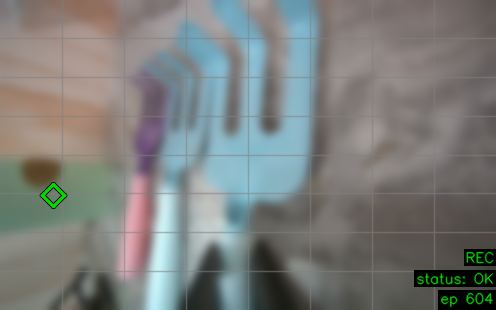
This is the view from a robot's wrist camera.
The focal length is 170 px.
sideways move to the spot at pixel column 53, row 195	left by 28.4 cm
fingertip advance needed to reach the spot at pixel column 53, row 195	14.4 cm
